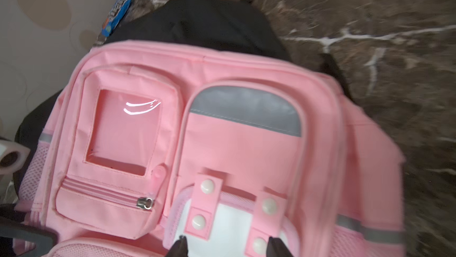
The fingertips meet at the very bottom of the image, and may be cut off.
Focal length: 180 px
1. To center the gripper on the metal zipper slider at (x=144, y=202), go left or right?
Easy: left.
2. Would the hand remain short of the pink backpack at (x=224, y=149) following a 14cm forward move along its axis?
No
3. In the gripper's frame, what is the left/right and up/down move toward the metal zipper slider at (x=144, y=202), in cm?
It's 8.3cm left and 3.7cm down in the gripper's frame.
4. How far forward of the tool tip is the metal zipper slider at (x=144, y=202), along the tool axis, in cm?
Looks like 7.1cm.
